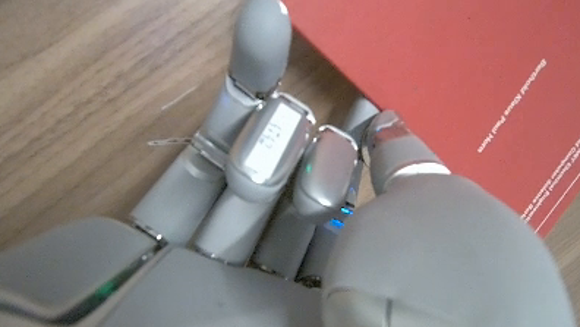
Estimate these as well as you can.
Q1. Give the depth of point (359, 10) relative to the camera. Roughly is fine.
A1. 13 cm

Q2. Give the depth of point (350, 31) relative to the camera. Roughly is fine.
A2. 13 cm

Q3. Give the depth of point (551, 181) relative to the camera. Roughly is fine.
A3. 20 cm

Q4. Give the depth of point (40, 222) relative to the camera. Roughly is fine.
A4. 16 cm

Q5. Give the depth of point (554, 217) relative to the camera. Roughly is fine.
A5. 21 cm

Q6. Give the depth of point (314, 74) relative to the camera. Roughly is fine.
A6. 17 cm

